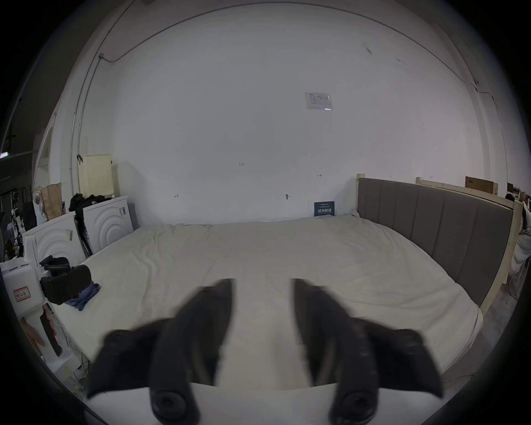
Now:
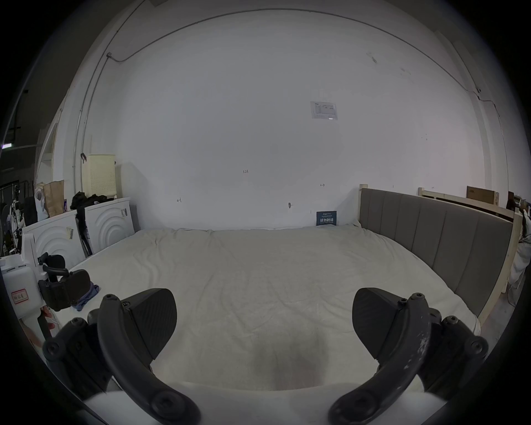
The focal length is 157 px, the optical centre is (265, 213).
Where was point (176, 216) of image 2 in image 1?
[174, 212]
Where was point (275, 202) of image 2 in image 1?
[272, 194]
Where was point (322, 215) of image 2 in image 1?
[319, 206]
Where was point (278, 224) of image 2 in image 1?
[276, 216]
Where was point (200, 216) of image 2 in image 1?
[197, 211]
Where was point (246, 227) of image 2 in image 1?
[244, 220]
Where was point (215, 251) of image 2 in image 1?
[213, 244]
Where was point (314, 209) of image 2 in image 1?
[311, 200]
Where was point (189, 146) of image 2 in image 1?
[184, 142]
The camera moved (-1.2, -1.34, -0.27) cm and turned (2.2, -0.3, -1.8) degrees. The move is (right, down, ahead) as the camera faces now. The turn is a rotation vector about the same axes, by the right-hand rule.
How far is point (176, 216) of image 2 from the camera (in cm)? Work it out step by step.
In image 1: (174, 212)
Lens distortion: too large to triangulate
Estimated depth: about 131.3 cm
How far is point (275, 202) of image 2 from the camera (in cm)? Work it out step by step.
In image 1: (272, 194)
Lens distortion: small
With the camera's turn undone = (272, 194) rotated by (-2.2, 0.3, 1.8) degrees = (273, 200)
Shift in x = 273 - 275 = -2 px, too small to triangulate
Estimated depth: about 123.6 cm
